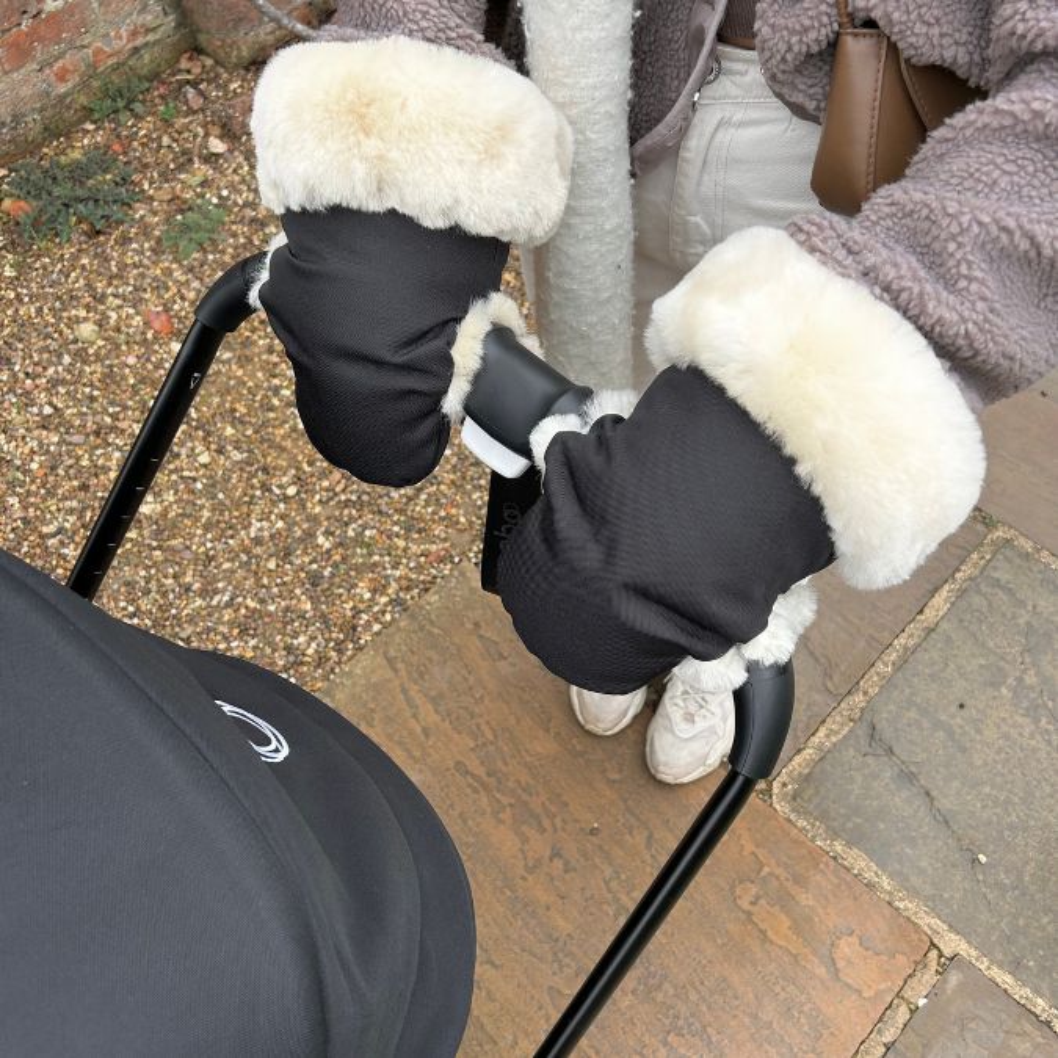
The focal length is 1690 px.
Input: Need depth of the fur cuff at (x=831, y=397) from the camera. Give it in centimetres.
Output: The depth is 97.9 cm.
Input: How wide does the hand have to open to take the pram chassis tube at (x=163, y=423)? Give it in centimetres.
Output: I'd put it at 2.5 cm.
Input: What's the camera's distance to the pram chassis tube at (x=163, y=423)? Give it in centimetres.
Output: Roughly 133.7 cm.
